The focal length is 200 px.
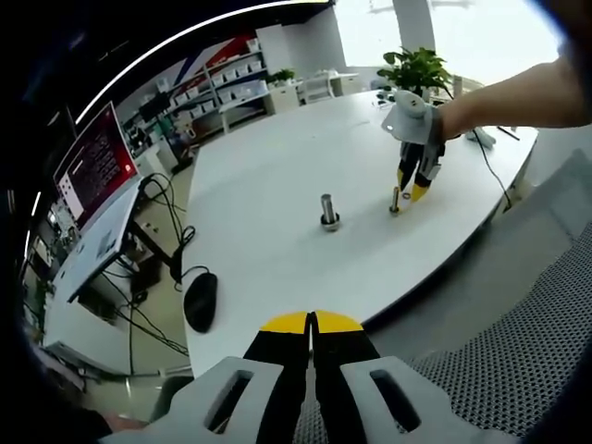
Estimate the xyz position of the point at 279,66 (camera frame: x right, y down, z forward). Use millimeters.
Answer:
(-730, -4158, 3857)

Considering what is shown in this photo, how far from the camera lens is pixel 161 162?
292.7 cm

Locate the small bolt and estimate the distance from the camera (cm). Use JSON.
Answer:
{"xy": [395, 201], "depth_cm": 32.5}

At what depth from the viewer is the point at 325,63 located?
11.906ft

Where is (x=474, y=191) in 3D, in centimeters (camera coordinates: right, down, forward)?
(38.7, -7.5, 32.7)

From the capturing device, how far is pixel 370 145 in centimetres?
54.2

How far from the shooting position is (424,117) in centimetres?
19.8

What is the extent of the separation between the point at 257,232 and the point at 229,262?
0.083 meters

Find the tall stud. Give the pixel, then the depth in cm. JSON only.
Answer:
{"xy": [328, 211], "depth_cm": 32.4}

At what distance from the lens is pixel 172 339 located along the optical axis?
3.278 ft

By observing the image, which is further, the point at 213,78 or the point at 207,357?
the point at 213,78

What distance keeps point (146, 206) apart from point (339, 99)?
11.710ft

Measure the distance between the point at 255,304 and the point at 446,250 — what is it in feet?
1.061

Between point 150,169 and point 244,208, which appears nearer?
point 244,208

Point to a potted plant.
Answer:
(415, 67)

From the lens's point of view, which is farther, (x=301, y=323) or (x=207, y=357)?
(x=207, y=357)

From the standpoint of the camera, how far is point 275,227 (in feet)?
1.273

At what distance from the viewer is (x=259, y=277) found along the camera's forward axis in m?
0.315

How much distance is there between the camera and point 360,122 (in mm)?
700

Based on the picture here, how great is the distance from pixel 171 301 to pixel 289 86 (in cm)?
316.2

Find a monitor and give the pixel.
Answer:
(96, 171)

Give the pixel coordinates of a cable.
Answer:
(489, 167)
